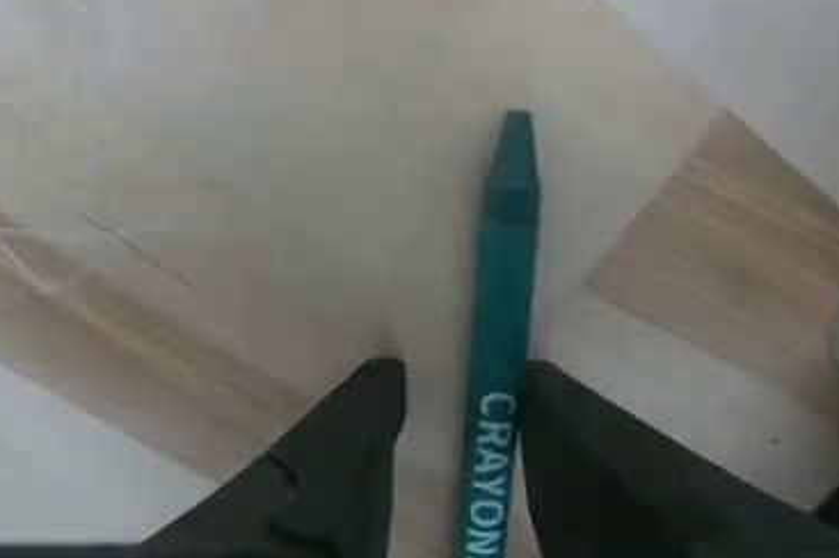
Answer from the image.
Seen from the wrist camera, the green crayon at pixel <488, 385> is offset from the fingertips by 4 millimetres to the right.
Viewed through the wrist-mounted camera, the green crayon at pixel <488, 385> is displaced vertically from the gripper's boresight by 5 millimetres up.
